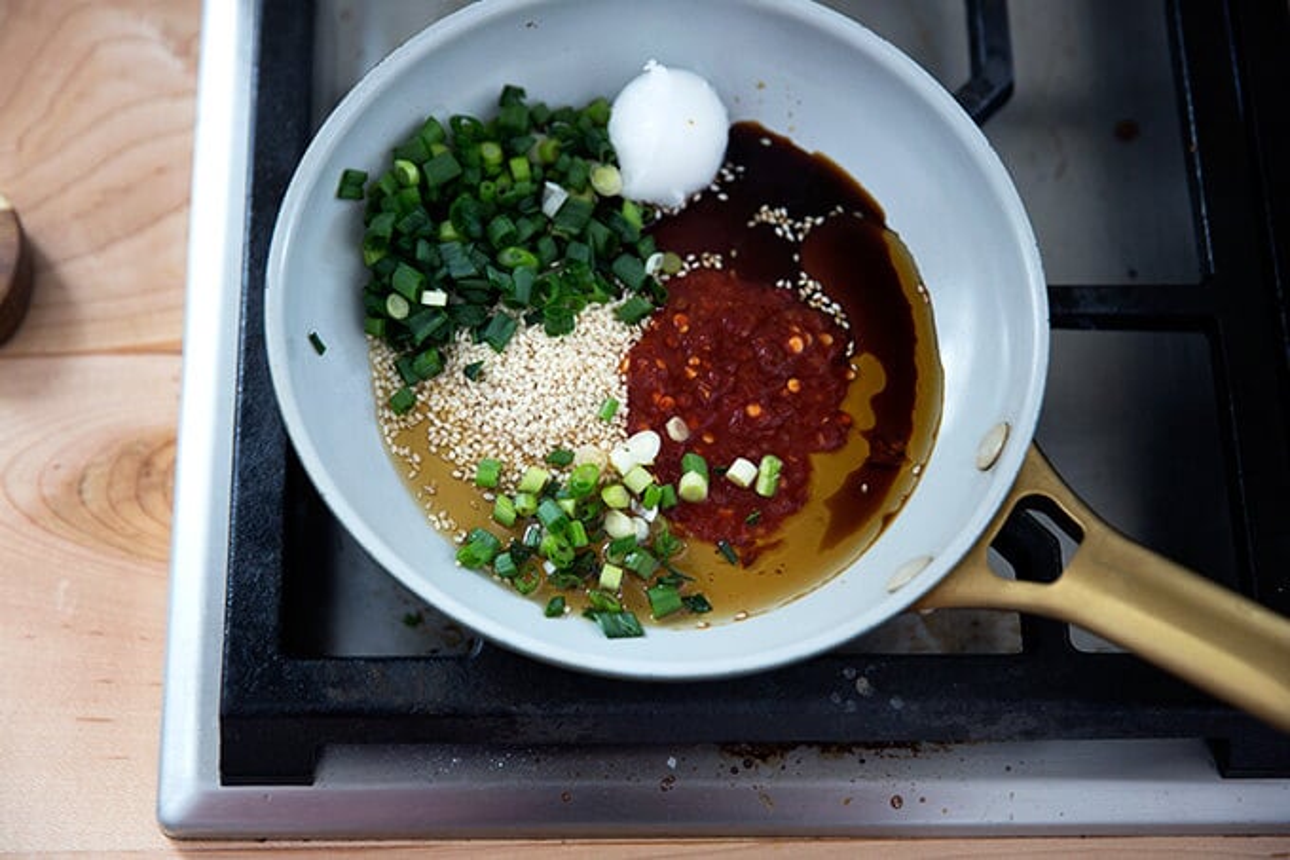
1. Estimate how far pixel (241,44) lies from the pile of sesame seeds at (515,397) in the physical scene. Use mm. Roughly is fine.
142mm.
2. How far does the red chili paste lie from the point of view of this shot? Use mm. Roughly is fine.
636mm.
3. Quick one: depth of the pile of sesame seeds? Use mm. Roughly is fine.
633mm.
